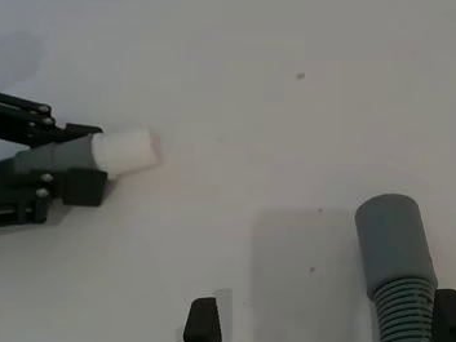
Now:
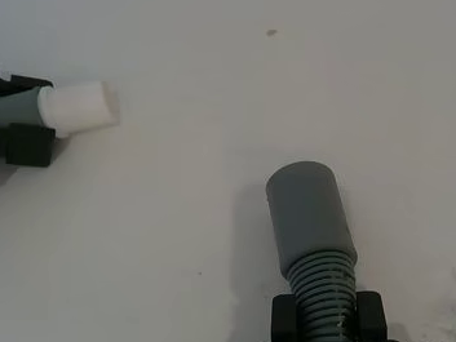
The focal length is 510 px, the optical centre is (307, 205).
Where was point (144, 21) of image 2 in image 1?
[180, 68]
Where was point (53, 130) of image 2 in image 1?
[105, 173]
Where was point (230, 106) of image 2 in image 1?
[263, 146]
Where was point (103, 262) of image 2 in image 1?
[152, 293]
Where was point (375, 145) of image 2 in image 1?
[398, 179]
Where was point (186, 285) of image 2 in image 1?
[229, 314]
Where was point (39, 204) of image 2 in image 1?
[91, 240]
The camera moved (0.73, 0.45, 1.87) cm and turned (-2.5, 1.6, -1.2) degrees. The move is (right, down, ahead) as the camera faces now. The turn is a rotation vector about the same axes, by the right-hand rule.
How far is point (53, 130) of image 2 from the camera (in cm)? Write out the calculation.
Same point in image 1: (105, 173)
Lens distortion: small
With the camera's turn undone = (105, 173) rotated by (2.5, -1.6, 1.2) degrees = (88, 146)
Shift in x = 88 − 53 = 35 px
Pixels from centre = 88 − 307 = -219 px
Depth = (focal length × move right − pixels from centre × move ahead) ÷ shift = (510 × 0.73 − (-219) × 1.87) ÷ 35 = (372.3 − (-409.53)) ÷ 35 = 781.83 ÷ 35 = 22.3 cm
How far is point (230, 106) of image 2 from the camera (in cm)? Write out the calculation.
Same point in image 1: (263, 146)
Lens distortion: small
With the camera's turn undone = (263, 146) rotated by (2.5, -1.6, 1.2) degrees = (250, 122)
Shift in x = 250 − 230 = 20 px
Pixels from centre = 250 − 307 = -57 px
Depth = (focal length × move right − pixels from centre × move ahead) ÷ shift = (510 × 0.73 − (-57) × 1.87) ÷ 20 = (372.3 − (-106.59)) ÷ 20 = 478.89 ÷ 20 = 23.9 cm
